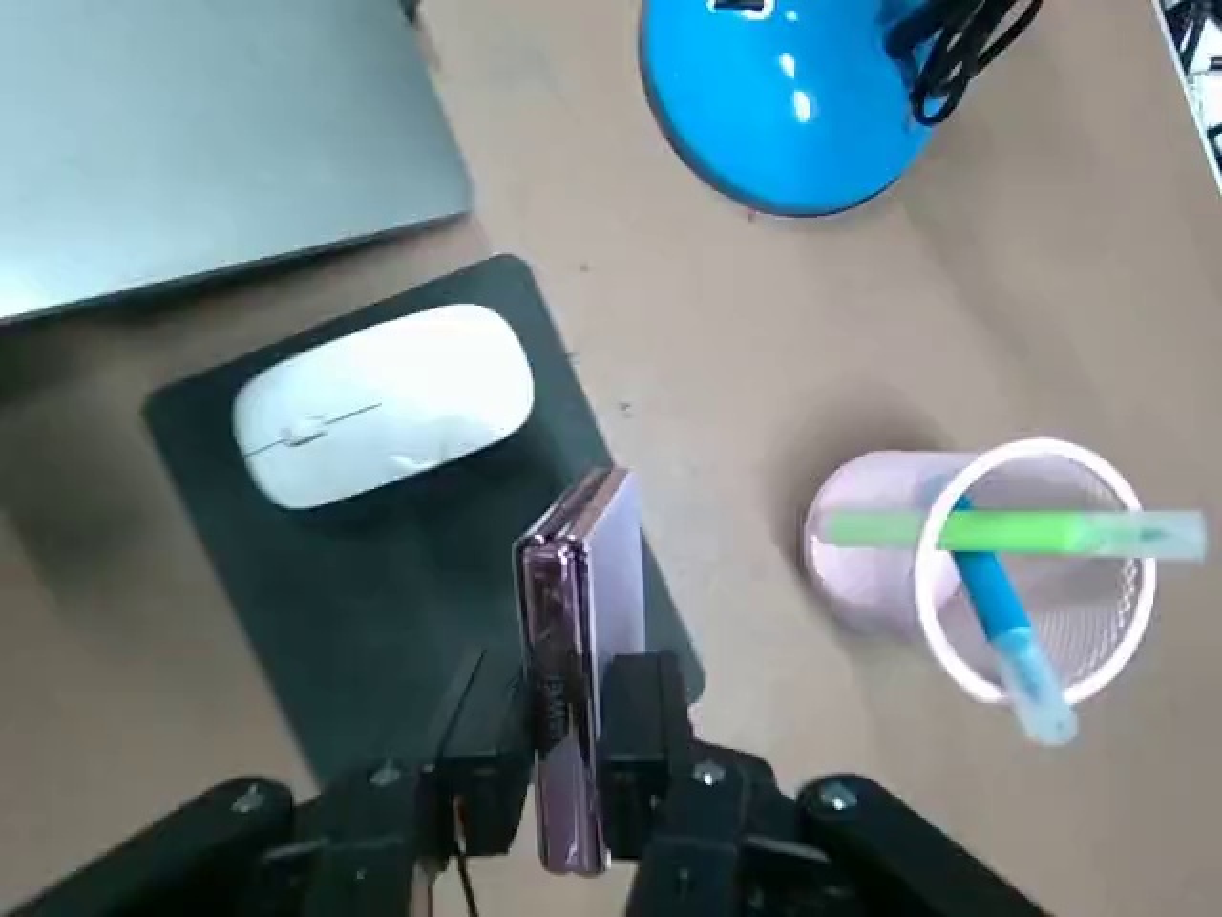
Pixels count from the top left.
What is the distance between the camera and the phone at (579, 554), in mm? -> 129
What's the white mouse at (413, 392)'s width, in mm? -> 56
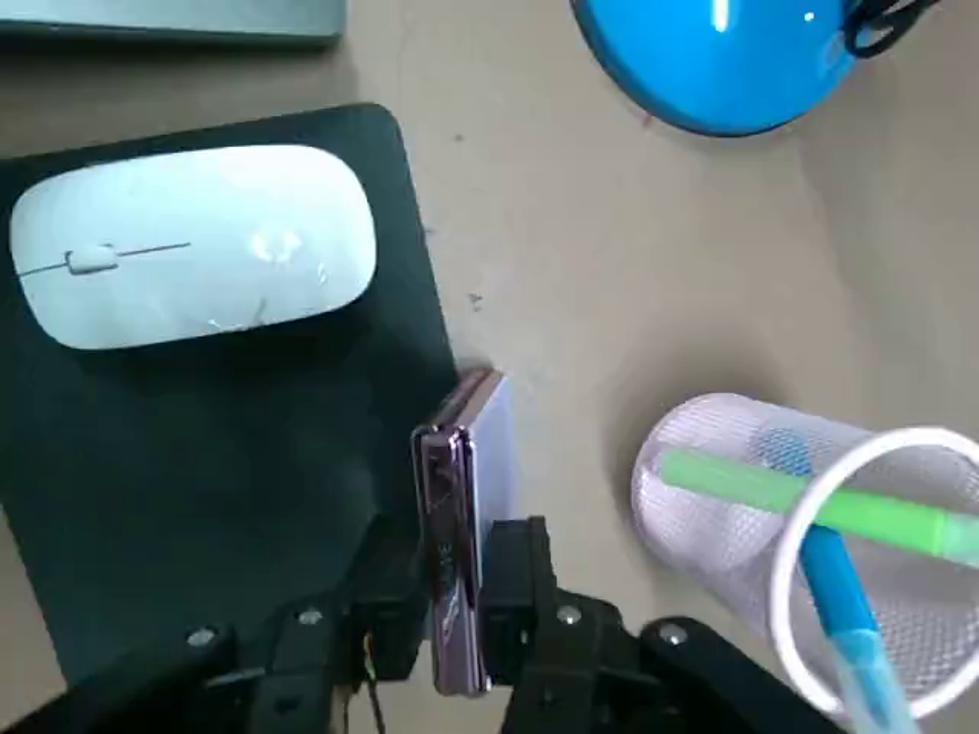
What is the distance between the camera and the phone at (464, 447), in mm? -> 130
